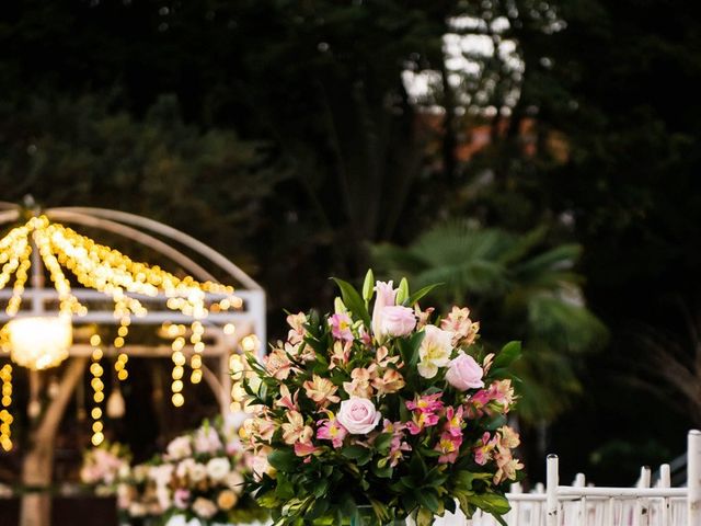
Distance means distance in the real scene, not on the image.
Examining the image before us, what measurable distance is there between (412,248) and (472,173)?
474 cm

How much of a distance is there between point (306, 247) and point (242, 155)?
230 centimetres

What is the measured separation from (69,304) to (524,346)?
590 cm

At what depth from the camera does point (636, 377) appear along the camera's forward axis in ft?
73.7

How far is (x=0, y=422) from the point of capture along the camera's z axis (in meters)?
17.9

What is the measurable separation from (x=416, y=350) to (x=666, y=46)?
723 inches

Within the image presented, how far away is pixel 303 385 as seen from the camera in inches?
143

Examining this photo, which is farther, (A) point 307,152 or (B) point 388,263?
(A) point 307,152

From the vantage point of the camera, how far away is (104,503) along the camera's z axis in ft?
39.1

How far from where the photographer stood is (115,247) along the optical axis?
18.2 metres

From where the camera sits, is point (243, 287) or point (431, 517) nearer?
point (431, 517)

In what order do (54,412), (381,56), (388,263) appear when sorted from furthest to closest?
(381,56) → (388,263) → (54,412)

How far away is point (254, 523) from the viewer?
372 inches

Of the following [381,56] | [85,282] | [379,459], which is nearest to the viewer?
[379,459]

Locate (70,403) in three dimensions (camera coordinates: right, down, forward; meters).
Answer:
(-2.76, 1.39, 21.07)

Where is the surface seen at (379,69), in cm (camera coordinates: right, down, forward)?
(29, -191, 2115)

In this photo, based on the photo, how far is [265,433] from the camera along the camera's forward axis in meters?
3.70

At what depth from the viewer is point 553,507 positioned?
16.1 feet

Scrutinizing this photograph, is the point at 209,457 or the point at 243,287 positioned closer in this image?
the point at 209,457

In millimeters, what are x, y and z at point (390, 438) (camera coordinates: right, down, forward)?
(67, 294, 3568)

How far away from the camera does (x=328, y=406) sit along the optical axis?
12.1ft

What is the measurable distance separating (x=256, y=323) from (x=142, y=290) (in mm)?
693

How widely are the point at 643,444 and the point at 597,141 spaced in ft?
10.1
